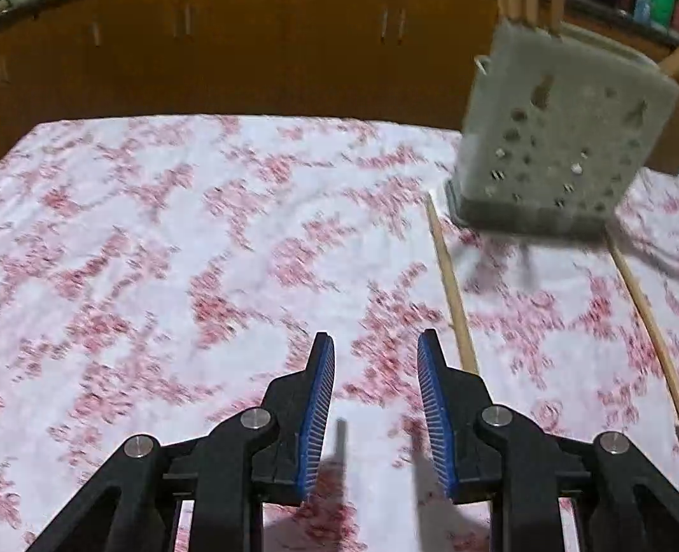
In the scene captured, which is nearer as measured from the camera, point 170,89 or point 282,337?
point 282,337

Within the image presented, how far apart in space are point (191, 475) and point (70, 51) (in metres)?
1.814

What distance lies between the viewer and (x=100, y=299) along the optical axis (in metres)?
0.202

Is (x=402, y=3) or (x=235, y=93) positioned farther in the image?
(x=235, y=93)

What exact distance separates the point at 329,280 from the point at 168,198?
140 millimetres

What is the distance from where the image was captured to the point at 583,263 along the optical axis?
0.244 meters

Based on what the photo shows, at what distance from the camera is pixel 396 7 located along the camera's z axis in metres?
1.069

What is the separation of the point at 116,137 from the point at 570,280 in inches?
16.35

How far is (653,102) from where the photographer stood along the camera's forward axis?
0.167m

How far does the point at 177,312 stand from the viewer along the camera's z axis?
202mm

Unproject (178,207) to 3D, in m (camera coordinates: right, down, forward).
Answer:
(-0.115, -0.046, 0.261)

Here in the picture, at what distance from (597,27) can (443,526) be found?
5.230 feet

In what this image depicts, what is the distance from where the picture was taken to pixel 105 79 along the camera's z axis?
1.264m

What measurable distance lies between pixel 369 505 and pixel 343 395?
5.4 cm

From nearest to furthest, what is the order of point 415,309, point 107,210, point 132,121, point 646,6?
point 415,309, point 107,210, point 132,121, point 646,6

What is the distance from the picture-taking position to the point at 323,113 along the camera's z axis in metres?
1.390

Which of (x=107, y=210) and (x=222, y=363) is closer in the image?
(x=222, y=363)

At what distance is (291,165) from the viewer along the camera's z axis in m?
0.302

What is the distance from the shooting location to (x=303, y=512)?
139mm

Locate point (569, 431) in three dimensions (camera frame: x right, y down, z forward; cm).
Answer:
(11.2, 8.1, 16.1)

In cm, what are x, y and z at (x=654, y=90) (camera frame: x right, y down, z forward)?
(18.9, -10.9, 16.0)

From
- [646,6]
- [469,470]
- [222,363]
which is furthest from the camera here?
[646,6]

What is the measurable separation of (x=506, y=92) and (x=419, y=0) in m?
1.182
